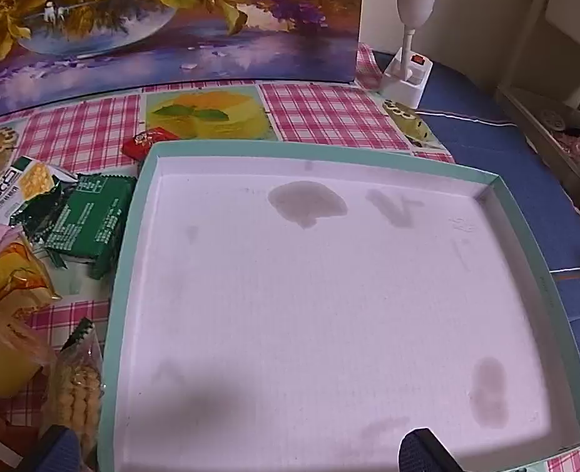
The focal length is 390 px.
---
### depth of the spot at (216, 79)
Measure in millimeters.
395 mm

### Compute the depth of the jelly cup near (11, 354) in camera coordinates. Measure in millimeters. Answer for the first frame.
147 mm

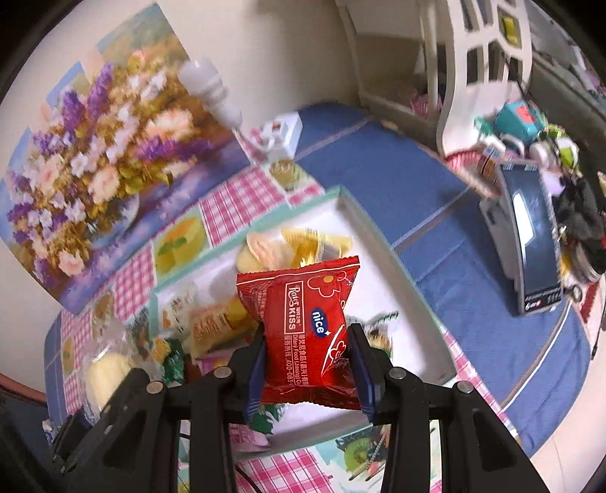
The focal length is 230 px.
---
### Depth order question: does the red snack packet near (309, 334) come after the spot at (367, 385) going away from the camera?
yes

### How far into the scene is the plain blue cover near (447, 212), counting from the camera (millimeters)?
243 mm

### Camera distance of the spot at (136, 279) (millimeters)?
339 mm

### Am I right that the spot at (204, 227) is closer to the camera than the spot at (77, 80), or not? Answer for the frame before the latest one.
yes

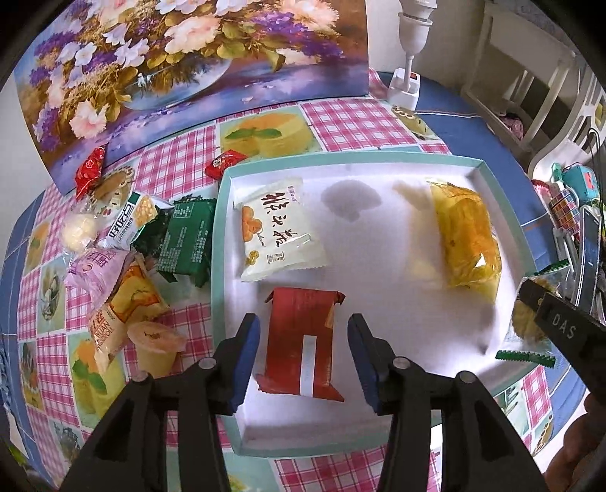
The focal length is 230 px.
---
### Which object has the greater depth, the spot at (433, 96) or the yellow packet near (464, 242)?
the spot at (433, 96)

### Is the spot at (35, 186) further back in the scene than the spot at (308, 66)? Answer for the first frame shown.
no

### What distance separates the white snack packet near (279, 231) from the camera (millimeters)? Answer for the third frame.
177 mm

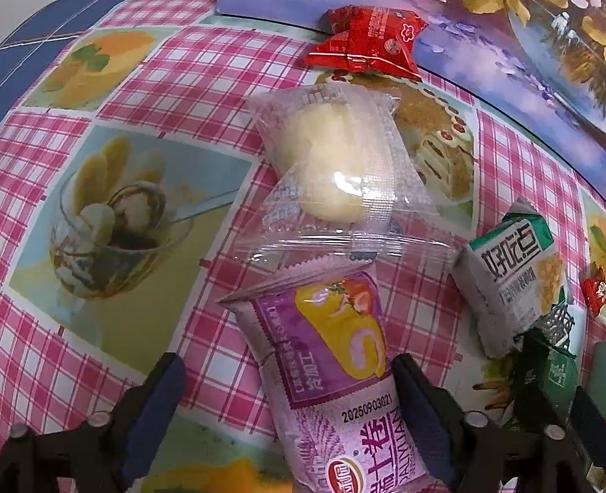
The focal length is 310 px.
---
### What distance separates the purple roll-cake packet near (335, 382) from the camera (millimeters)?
91 mm

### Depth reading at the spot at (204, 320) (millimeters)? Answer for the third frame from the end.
210 mm

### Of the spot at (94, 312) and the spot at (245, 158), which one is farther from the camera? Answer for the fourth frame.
the spot at (245, 158)

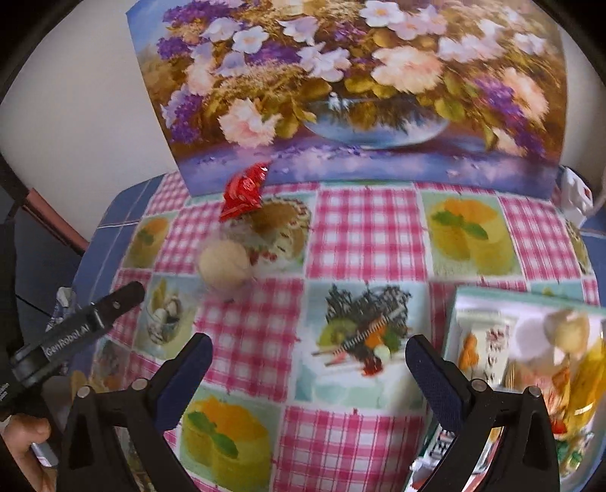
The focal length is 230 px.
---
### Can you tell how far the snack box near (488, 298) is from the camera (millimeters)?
162 mm

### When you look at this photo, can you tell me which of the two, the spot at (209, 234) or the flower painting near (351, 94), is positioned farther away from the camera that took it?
the spot at (209, 234)

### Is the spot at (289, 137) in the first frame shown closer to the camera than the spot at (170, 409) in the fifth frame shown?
no

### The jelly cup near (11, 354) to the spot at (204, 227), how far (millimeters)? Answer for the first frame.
147 mm

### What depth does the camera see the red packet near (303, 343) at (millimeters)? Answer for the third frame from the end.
138 mm

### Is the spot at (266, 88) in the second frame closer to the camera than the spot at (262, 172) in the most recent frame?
no

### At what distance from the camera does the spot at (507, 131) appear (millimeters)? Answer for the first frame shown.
449 mm

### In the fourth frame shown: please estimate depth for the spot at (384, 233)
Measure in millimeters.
148 mm

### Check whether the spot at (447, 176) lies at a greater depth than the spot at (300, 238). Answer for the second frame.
yes

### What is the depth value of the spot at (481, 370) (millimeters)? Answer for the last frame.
134 mm

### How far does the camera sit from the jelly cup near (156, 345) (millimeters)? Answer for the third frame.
136 mm

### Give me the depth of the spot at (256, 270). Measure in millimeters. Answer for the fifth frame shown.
258 mm

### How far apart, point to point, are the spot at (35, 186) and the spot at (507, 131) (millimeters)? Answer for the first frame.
532 mm

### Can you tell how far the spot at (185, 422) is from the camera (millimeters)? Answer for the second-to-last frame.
107 mm

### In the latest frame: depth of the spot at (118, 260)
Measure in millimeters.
357 mm

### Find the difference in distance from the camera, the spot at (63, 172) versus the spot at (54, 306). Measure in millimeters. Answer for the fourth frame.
27 mm

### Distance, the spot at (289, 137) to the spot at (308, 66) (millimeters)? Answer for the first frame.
131 mm

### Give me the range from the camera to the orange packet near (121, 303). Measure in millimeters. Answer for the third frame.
139 mm

